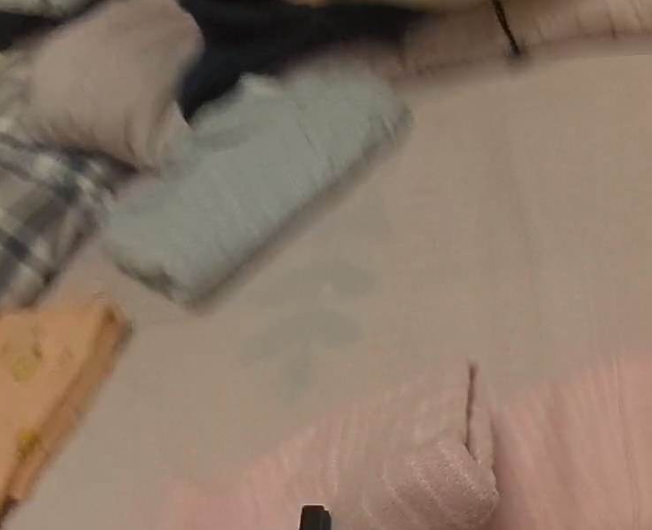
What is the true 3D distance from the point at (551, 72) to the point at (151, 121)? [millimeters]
Around 440 mm.
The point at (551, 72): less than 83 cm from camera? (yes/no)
yes
